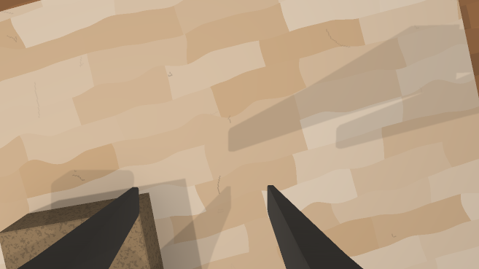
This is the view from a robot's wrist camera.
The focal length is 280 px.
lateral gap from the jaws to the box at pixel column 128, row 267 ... Left 47mm
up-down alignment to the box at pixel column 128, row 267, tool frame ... Down 53mm
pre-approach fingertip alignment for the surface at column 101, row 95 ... Left 72mm; up 50mm
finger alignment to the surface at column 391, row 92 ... Right 127mm; up 51mm
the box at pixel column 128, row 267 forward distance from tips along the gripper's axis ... 22mm
